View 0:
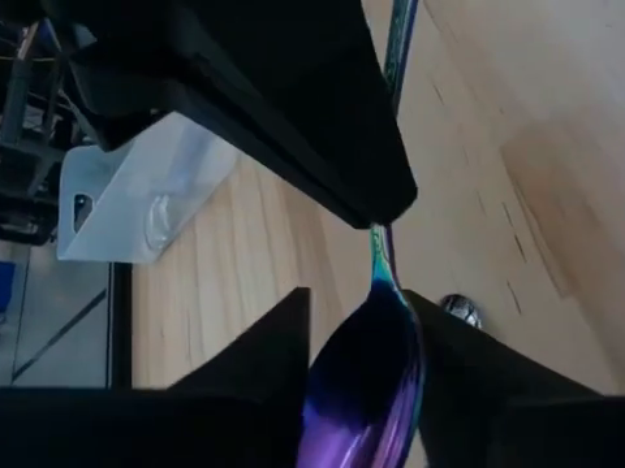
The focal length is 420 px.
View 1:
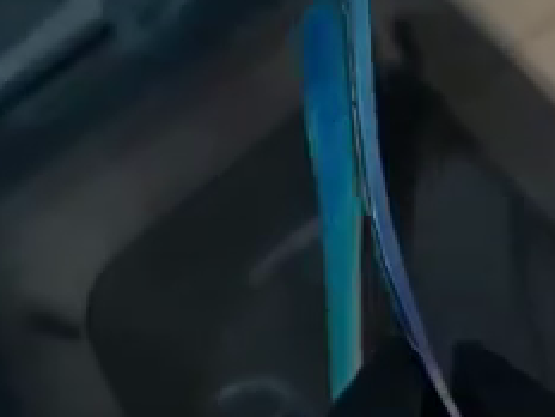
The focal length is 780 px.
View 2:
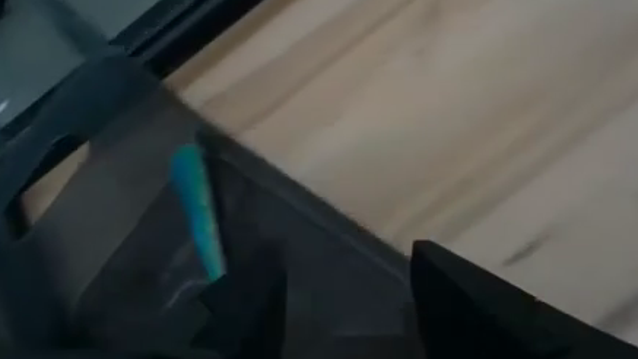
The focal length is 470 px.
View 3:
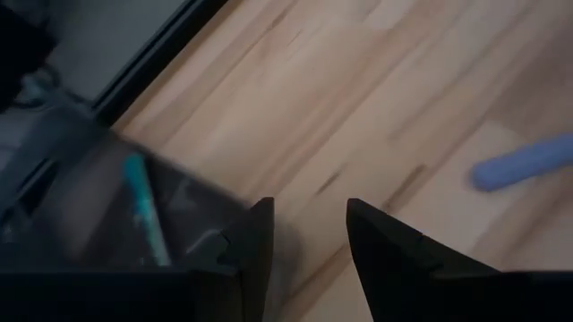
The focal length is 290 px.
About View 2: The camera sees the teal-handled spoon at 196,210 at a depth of 24.8 cm.
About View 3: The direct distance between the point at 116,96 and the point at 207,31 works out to 10.8 cm.
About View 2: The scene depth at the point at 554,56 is 22.9 cm.
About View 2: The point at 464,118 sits 23.1 cm from the camera.
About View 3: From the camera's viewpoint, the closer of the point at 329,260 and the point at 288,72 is the point at 329,260.
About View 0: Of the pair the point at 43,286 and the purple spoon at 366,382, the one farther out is the point at 43,286.
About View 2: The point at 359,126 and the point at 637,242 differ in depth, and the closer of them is the point at 637,242.
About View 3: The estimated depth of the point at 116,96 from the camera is 27.7 cm.
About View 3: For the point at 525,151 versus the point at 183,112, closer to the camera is the point at 525,151.
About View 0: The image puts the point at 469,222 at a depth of 19.4 cm.
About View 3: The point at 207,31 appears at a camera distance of 28.6 cm.
